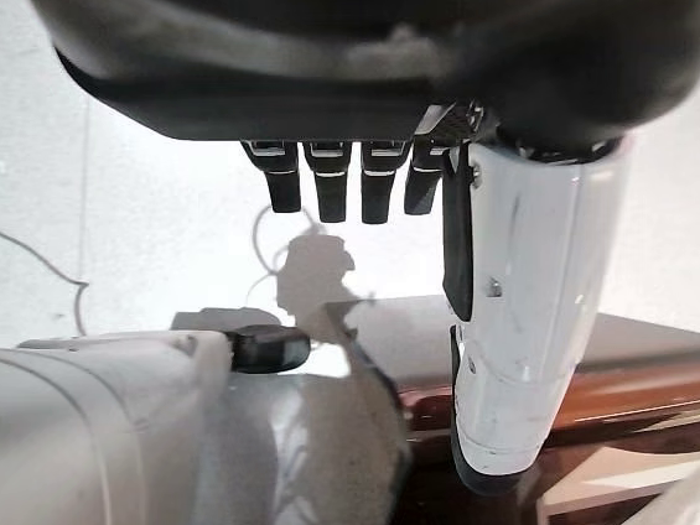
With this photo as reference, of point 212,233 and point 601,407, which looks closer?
point 601,407

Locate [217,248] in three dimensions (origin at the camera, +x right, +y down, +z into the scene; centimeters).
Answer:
(-18.7, -2.1, 57.0)

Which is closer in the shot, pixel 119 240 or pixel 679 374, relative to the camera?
pixel 679 374

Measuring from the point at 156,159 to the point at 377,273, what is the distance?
358 millimetres

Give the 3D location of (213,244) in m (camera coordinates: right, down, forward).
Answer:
(-0.192, -0.026, 0.570)

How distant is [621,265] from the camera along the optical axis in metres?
0.653

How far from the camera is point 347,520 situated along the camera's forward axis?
0.546 meters

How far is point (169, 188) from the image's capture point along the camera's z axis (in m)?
0.572

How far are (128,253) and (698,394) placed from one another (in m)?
0.611

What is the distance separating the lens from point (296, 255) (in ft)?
1.913

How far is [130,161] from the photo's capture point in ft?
1.872

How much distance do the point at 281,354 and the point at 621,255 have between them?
22.59 inches

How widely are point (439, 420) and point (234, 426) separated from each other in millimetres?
411

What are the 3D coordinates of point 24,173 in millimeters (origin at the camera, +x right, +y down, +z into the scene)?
(-445, -122, 552)

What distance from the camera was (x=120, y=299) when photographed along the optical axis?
21.56 inches

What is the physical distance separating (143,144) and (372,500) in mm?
592

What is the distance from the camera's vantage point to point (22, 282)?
1.754 feet

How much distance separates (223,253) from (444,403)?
42.9cm

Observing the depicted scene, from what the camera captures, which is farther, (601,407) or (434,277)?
(434,277)

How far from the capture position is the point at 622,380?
0.235m

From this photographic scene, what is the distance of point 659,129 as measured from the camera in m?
0.694
